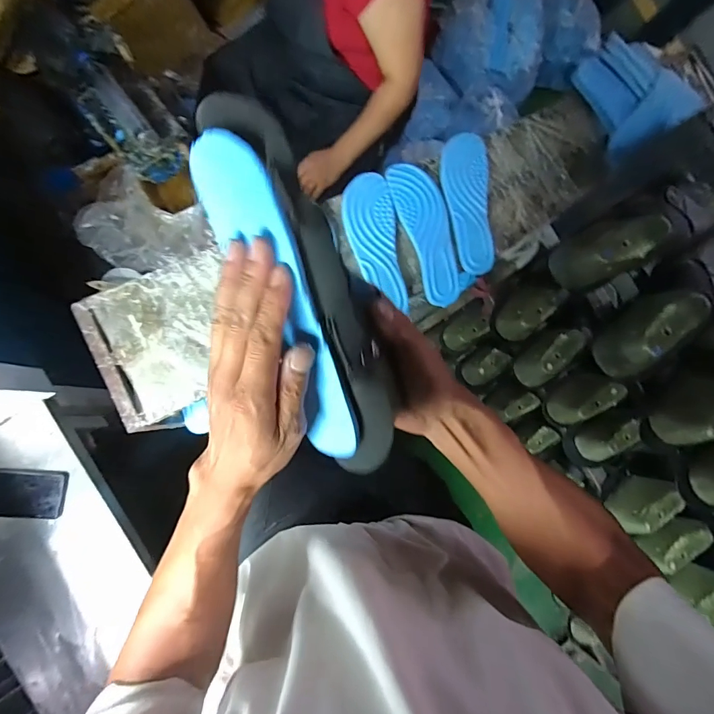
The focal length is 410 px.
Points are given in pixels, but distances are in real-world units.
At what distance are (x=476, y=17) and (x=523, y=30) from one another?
0.181 metres

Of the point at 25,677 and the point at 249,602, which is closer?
the point at 249,602

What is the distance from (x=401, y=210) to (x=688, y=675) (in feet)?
1.981

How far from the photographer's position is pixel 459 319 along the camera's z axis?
95.6cm

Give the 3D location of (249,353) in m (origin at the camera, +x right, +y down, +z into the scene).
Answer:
(-0.072, -0.002, 0.270)

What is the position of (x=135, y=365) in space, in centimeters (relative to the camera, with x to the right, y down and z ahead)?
(-31.5, 1.2, 58.0)

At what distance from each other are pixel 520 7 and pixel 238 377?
176.2 centimetres

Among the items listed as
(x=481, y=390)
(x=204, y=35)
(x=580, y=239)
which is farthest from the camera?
(x=204, y=35)

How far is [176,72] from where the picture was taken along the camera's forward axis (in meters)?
1.284

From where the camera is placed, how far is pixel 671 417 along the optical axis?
513 mm

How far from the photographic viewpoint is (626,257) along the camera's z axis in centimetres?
48.6

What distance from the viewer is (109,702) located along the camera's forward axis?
32.4cm

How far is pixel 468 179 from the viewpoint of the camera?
26.38 inches

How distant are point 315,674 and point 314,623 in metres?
0.061

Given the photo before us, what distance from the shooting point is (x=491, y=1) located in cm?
139.6

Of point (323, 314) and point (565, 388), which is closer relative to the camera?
point (323, 314)

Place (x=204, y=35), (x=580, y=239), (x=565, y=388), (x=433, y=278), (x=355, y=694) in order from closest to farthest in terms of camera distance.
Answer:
(x=355, y=694) < (x=580, y=239) < (x=433, y=278) < (x=565, y=388) < (x=204, y=35)

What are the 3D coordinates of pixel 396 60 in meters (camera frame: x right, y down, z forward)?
(0.088, -0.662, 0.910)

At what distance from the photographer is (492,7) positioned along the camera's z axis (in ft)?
4.593

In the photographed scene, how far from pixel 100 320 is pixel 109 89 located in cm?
50.5

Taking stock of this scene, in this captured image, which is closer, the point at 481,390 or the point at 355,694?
the point at 355,694

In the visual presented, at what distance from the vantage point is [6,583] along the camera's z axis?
0.662m

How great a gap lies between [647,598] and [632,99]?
771 millimetres
